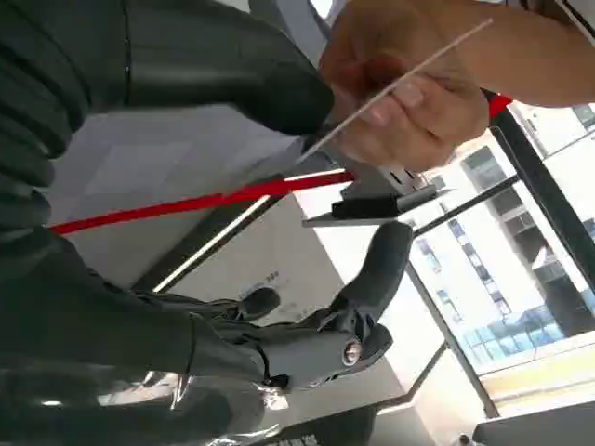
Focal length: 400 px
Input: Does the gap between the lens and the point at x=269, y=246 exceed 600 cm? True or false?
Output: False
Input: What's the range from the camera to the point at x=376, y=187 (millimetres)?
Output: Roughly 1188 mm
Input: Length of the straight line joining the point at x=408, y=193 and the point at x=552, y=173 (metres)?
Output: Roughly 2.464 m
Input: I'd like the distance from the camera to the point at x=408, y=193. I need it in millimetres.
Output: Roughly 1178 mm
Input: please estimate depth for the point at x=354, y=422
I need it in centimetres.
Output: Roughly 295.3 cm
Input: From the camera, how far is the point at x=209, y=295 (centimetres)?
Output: Roughly 358.0 cm
